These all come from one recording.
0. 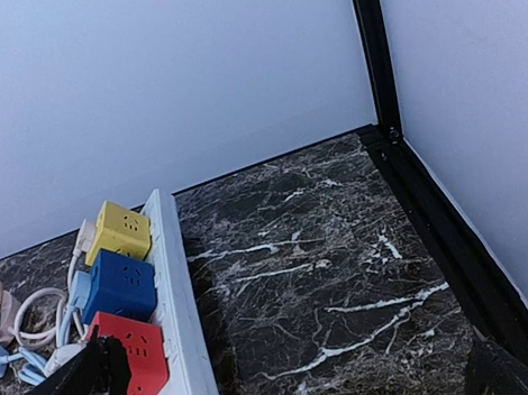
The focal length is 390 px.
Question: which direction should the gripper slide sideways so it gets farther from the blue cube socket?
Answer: Right.

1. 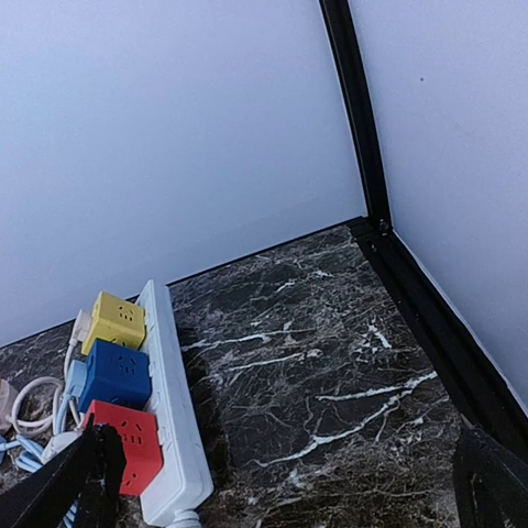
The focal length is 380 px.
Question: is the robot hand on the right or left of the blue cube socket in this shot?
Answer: Right.

